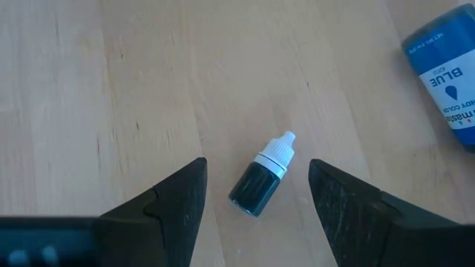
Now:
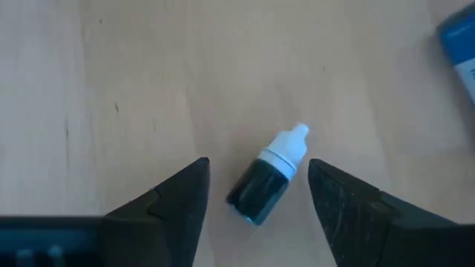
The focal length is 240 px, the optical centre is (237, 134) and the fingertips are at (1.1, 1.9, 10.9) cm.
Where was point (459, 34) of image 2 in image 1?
[417, 50]
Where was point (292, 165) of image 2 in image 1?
[283, 167]
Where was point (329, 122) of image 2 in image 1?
[314, 128]
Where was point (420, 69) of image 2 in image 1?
[390, 79]
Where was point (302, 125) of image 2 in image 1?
[290, 133]
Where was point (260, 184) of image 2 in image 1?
[256, 183]
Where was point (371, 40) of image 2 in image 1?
[346, 56]
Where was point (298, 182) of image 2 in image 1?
[290, 181]
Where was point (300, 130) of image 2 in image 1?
[288, 137]
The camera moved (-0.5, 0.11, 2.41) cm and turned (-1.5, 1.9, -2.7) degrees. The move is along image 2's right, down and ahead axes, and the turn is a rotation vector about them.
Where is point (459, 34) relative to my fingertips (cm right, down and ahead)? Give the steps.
Match in image 1: (417, 50)
Lens distortion: small
With the camera's turn undone = (417, 50) rotated by (1.5, -1.9, 2.7) degrees = (410, 53)
Shift in x = 410 − 459 = -49 px
Pixels from centre = 410 − 237 = 173 px
Depth = (focal length × move right − pixels from centre × move ahead) ÷ shift = (240 × (-0.5) − 173 × 2.41) ÷ (-49) = (-120 − 416.93) ÷ (-49) = -536.93 ÷ (-49) = 11.0 cm
Right of the camera = (x − centre x) × depth ÷ focal length = (459 − 237) × 11.0 ÷ 240 = 10.2 cm
Down from the camera = (y − centre y) × depth ÷ focal length = (34 − 134) × 11.0 ÷ 240 = -4.6 cm
Offset = (right, down, depth) − fingertips = (10.2, -4.6, 11.0) − (1.1, 1.9, 10.9) = (9.1, -6.5, 0.1) cm
Between the fingers? no
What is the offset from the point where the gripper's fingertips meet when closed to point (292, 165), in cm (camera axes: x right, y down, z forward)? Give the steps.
Match in image 1: (283, 167)
Lens distortion: small
With the camera's turn undone = (283, 167) rotated by (1.5, -1.9, 2.7) degrees = (273, 162)
Shift in x = 273 − 292 = -19 px
Pixels from centre = 273 − 237 = 36 px
Depth = (focal length × move right − pixels from centre × move ahead) ÷ shift = (240 × (-0.5) − 36 × 2.41) ÷ (-19) = (-120 − 86.76) ÷ (-19) = -206.76 ÷ (-19) = 10.9 cm
Right of the camera = (x − centre x) × depth ÷ focal length = (292 − 237) × 10.9 ÷ 240 = 2.5 cm
Down from the camera = (y − centre y) × depth ÷ focal length = (165 − 134) × 10.9 ÷ 240 = 1.4 cm
Offset = (right, down, depth) − fingertips = (2.5, 1.4, 10.9) − (1.1, 1.9, 10.9) = (1.4, -0.5, 0.0) cm
Between the fingers? yes
